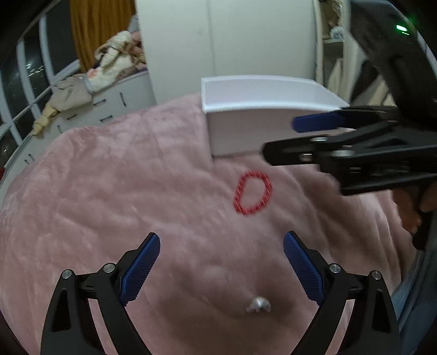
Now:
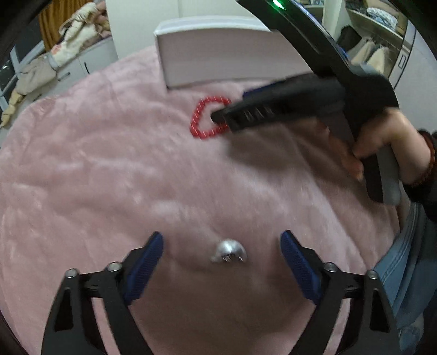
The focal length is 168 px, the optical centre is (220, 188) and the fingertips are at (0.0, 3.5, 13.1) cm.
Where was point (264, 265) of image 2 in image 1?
[285, 316]
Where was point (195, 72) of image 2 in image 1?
[238, 144]
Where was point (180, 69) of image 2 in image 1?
[225, 140]
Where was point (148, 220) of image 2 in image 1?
[201, 280]
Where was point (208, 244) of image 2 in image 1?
[244, 300]
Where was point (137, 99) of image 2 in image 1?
[184, 164]
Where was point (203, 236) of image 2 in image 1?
[241, 294]
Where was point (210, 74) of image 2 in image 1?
[251, 147]
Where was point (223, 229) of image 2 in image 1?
[256, 290]
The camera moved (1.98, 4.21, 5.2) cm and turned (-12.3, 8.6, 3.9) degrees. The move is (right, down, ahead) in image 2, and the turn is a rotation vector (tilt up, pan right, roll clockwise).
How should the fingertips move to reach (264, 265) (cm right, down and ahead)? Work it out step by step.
Match in image 1: (285, 316)
Lens distortion: too large to triangulate
Estimated depth ≈ 12.4 cm
Right of the camera ≈ 3.6 cm
Down from the camera ≈ 6.3 cm
Offset = (right, down, depth) − fingertips = (3.6, 6.3, 12.4) − (0.0, 3.5, 13.1) = (3.6, 2.8, -0.7) cm
Would closing now pinch that exact spot? no
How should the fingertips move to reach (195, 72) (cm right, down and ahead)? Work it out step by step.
Match in image 1: (238, 144)
Lens distortion: too large to triangulate
Estimated depth ≈ 20.9 cm
Right of the camera ≈ -3.7 cm
Down from the camera ≈ -17.6 cm
Offset = (right, down, depth) − fingertips = (-3.7, -17.6, 20.9) − (0.0, 3.5, 13.1) = (-3.7, -21.1, 7.8) cm
Would closing now pinch that exact spot? no
